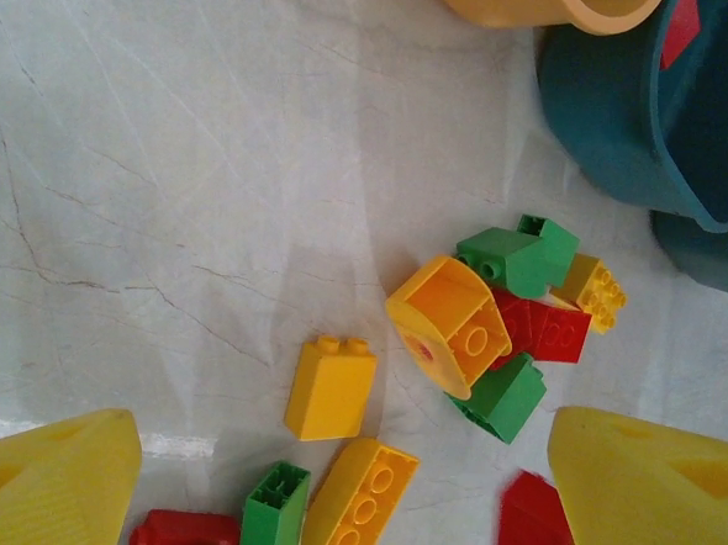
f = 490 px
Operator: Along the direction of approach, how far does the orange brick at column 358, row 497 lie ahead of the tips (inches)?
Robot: Around 3.2 in
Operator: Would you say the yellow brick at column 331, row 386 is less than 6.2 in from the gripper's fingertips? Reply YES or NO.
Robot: YES
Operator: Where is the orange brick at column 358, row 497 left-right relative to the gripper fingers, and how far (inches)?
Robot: Right: 0.3 in
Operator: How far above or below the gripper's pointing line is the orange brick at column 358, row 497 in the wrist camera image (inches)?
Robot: Down: 5.0 in
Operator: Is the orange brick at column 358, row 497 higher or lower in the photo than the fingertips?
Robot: Lower
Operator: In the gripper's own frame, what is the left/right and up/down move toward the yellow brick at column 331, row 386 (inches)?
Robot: Left: 0.2 in, then down: 2.7 in
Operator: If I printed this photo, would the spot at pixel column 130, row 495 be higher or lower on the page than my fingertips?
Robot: Lower
